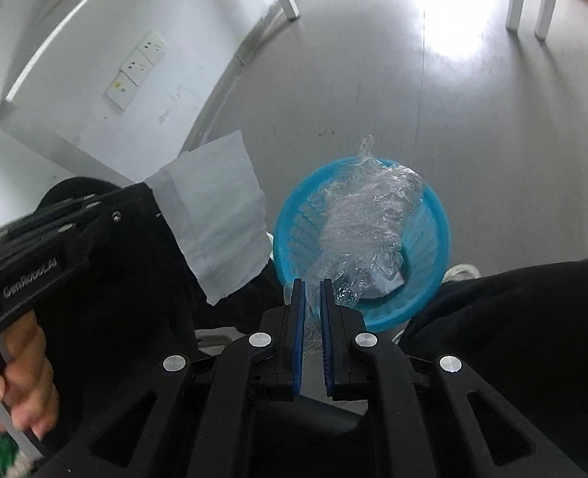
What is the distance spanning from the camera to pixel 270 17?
100.0cm

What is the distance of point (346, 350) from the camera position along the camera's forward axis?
0.08 m

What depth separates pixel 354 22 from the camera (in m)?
0.85

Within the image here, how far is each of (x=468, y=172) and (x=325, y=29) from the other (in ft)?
2.74

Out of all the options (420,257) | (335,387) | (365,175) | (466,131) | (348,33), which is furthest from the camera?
(348,33)

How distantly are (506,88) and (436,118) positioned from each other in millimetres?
313

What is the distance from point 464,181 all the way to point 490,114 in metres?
0.26

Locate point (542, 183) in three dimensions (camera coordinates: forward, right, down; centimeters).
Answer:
(48.9, 65.4, -13.6)

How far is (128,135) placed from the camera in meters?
0.63

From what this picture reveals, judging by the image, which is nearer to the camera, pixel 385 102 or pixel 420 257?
pixel 420 257

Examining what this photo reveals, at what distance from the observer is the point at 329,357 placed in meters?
0.08

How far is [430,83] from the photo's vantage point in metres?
0.67

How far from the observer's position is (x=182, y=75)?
730 millimetres

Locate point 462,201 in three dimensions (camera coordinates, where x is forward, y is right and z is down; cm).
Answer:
(56.8, 40.4, -8.5)

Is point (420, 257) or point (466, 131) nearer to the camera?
point (420, 257)

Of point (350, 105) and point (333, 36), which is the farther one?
point (333, 36)

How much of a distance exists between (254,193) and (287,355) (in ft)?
0.39

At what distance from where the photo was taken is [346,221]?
0.462 ft

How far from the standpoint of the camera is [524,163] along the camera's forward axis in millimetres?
520

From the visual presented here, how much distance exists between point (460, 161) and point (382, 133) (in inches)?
8.99

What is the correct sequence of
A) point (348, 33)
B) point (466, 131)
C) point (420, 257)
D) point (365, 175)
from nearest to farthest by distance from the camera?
point (365, 175)
point (420, 257)
point (466, 131)
point (348, 33)

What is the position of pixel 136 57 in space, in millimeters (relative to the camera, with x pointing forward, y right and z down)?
(552, -459, -498)

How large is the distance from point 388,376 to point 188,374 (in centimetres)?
5.4
